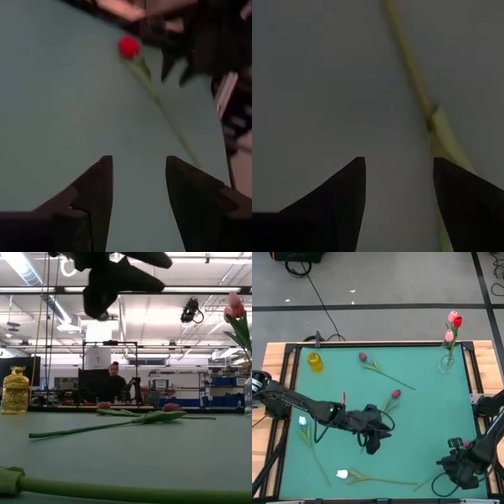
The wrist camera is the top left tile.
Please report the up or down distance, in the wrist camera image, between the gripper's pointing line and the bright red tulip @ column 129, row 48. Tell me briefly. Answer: About 2.0 inches up.
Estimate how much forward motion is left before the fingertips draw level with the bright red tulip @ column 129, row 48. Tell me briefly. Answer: Around 14.3 inches forward.
